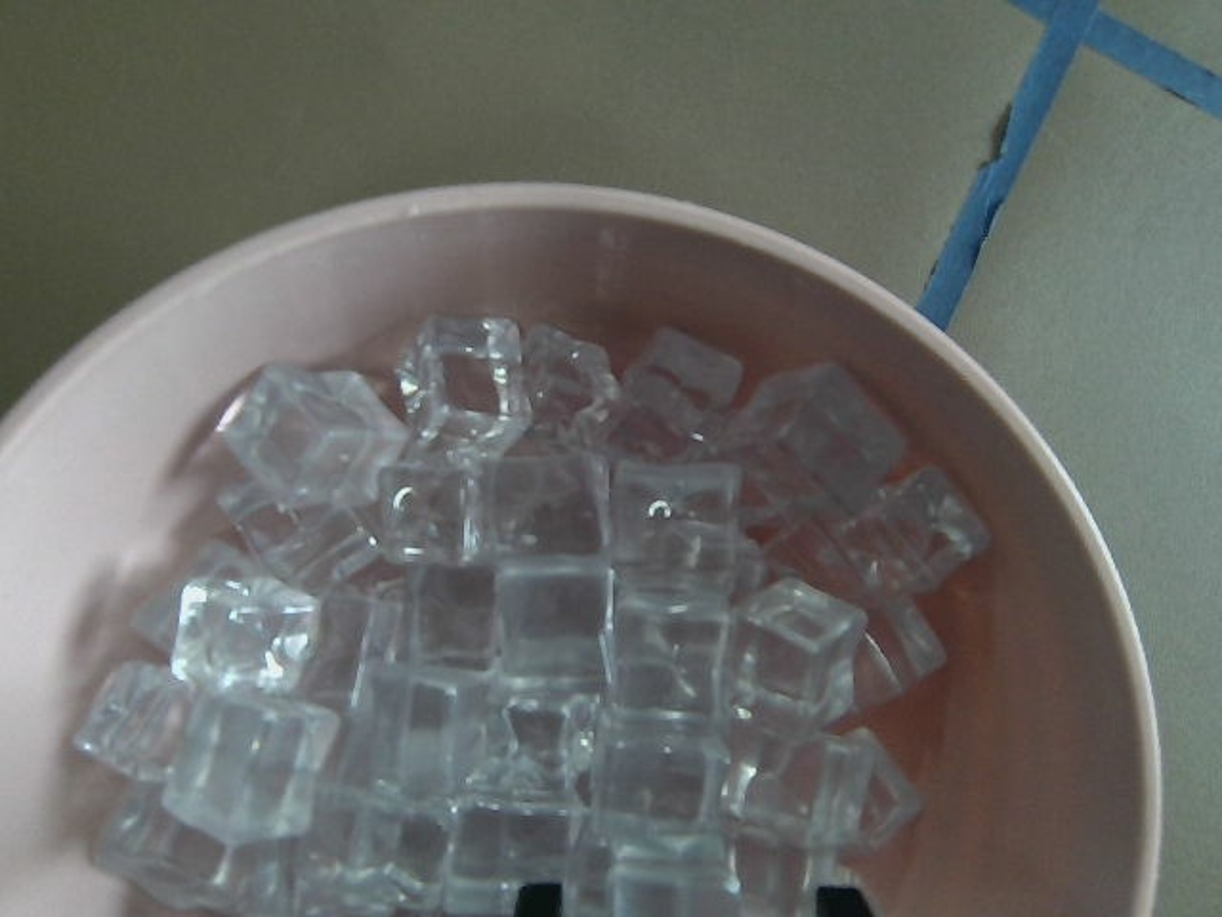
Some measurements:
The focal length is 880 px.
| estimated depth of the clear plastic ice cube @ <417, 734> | 7 in |
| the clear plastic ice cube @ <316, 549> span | 1 in |
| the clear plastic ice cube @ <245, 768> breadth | 1 in |
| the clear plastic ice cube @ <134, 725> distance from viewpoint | 7 in |
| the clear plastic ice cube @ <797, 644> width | 1 in |
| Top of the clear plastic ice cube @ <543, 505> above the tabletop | 2 in |
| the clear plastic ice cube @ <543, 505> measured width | 1 in |
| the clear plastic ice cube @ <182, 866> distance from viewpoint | 7 in |
